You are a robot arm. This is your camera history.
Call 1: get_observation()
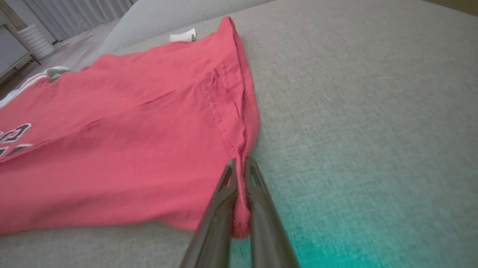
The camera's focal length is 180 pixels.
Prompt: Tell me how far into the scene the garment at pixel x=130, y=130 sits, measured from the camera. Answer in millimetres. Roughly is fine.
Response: It's 135 mm away.

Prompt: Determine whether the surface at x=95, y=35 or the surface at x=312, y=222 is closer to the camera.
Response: The surface at x=312, y=222 is nearer the lens.

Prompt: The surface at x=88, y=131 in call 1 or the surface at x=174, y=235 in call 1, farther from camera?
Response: The surface at x=88, y=131 in call 1 is the more distant one.

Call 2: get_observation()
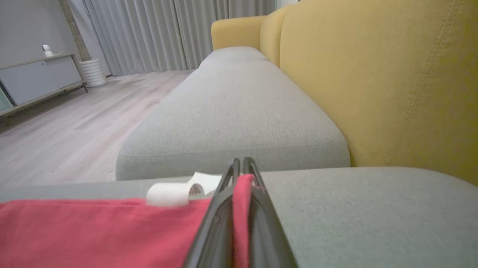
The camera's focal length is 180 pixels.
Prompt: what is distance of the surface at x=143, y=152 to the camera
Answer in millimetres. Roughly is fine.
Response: The surface at x=143, y=152 sits about 402 mm away.

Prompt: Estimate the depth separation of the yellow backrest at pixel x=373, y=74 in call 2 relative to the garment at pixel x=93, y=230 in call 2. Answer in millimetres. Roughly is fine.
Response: The gap is 177 mm.

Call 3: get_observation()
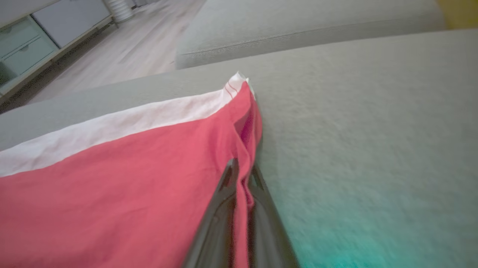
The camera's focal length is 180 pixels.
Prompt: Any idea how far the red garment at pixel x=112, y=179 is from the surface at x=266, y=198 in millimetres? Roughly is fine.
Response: The distance is about 106 mm.

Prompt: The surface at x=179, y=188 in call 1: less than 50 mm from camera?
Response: No.

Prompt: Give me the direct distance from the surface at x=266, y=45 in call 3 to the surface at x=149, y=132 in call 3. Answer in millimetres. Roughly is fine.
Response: Estimated: 298 mm.

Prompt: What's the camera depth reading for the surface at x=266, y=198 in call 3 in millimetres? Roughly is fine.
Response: Roughly 74 mm.

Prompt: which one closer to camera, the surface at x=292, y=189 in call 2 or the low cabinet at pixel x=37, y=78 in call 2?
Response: The surface at x=292, y=189 in call 2, by the look of it.

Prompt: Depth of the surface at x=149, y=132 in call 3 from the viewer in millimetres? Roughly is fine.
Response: I'd estimate 142 mm.

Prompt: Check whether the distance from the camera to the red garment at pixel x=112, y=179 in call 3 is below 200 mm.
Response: Yes.

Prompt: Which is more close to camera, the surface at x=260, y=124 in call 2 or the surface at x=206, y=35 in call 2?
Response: It's the surface at x=260, y=124 in call 2.

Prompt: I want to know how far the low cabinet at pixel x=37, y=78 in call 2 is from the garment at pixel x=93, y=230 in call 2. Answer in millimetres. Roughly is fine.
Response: ~2549 mm

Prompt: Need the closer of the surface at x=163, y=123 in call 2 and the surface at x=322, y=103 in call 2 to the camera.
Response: That's the surface at x=163, y=123 in call 2.

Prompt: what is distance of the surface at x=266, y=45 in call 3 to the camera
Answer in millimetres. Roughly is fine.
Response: About 344 mm.

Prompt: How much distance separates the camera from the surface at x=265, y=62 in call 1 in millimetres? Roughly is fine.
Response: 163 mm, roughly.

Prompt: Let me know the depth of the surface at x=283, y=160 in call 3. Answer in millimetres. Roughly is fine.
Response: Looks like 108 mm.

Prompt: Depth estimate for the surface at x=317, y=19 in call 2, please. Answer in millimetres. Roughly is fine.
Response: 594 mm, roughly.

